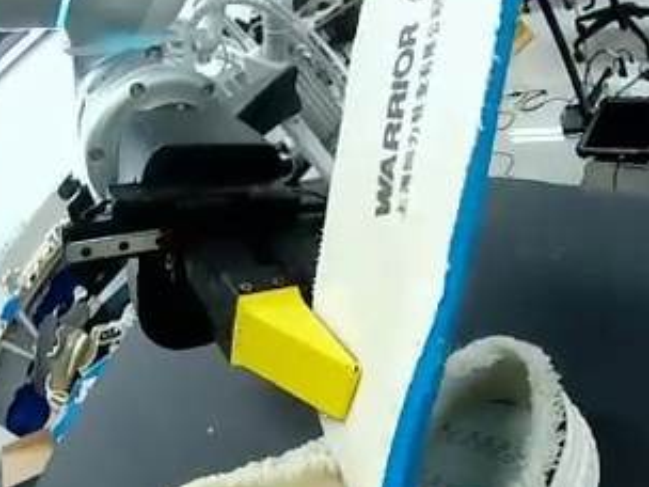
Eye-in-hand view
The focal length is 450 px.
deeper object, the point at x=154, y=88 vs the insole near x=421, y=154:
point at x=154, y=88
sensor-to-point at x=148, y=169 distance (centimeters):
17.7
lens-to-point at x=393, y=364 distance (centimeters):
10.2
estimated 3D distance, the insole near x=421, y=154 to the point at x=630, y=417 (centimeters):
13.3
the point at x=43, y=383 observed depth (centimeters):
110.6
